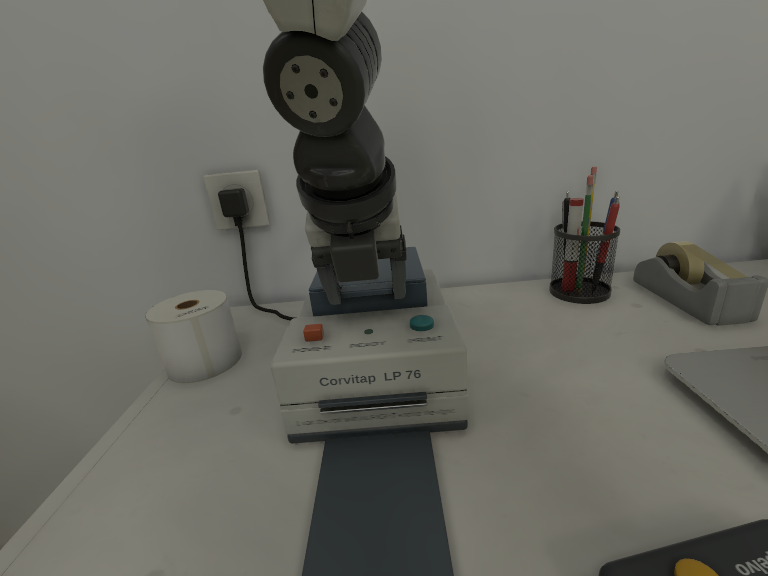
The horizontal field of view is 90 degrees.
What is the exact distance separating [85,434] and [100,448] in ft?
1.77

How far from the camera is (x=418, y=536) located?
0.816 feet

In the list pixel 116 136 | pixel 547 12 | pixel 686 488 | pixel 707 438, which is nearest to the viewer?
pixel 686 488

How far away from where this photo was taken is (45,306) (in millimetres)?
658

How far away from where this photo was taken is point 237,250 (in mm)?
624

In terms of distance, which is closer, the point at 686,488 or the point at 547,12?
the point at 686,488

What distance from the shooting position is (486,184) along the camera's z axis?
0.59 metres

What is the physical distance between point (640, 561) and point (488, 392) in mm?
186

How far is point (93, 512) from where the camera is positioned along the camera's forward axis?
295 mm

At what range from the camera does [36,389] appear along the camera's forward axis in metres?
0.72

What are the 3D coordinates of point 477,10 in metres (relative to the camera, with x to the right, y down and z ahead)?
(0.122, -0.363, 0.503)

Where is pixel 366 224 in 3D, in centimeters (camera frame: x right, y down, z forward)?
(-1.2, -4.4, 26.4)

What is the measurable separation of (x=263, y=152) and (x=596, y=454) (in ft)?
1.79

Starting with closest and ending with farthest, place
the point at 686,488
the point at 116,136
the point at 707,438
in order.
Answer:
1. the point at 686,488
2. the point at 707,438
3. the point at 116,136

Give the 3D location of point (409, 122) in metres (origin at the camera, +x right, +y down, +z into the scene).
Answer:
(0.037, -0.238, 0.554)

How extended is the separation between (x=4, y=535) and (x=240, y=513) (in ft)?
3.40

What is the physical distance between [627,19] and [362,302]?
520mm

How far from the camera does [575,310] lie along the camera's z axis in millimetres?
522

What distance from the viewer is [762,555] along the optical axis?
20.0cm

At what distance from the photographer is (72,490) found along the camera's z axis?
317 mm

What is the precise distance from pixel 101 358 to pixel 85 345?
0.03 metres

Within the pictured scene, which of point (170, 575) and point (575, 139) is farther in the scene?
point (575, 139)
